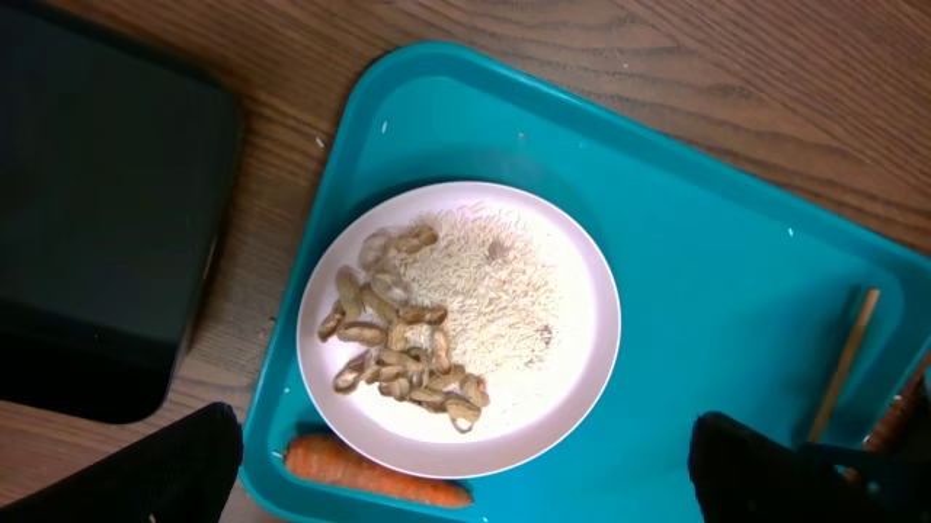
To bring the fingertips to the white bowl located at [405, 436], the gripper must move 3.8 cm to the left, 15.7 cm down and 14.8 cm forward.
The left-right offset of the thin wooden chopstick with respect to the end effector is 27.3 cm to the right.
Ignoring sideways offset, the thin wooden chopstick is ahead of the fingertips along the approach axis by 20.2 cm.
